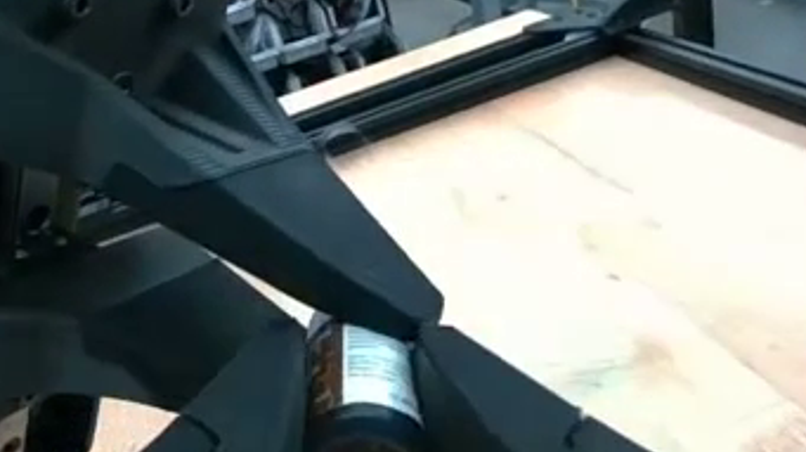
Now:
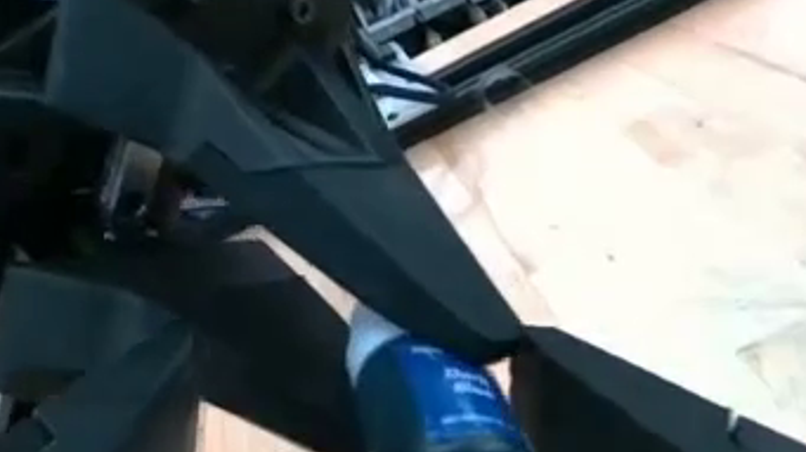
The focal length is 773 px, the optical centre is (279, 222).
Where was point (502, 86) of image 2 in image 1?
[342, 140]
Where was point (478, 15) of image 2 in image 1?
[338, 66]
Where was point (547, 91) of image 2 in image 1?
[382, 150]
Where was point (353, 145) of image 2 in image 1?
moved
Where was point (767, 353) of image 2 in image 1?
hidden
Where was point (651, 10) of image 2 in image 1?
[477, 90]
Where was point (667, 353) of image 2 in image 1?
hidden
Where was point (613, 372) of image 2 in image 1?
on the gripper
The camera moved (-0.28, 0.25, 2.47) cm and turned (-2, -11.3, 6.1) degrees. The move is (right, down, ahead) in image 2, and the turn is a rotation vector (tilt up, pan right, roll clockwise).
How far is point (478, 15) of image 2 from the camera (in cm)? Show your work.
In image 1: (338, 66)
Lens distortion: small
Corrected for the turn = (338, 66) rotated by (2, 11.3, -6.1) degrees = (477, 18)
Parallax in y = 18 - 15 = 3 px, too small to triangulate
Estimated depth ≈ 203.5 cm
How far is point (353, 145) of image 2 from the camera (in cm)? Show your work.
In image 1: it moved, so can't triangulate
Estimated depth ≈ 11.7 cm
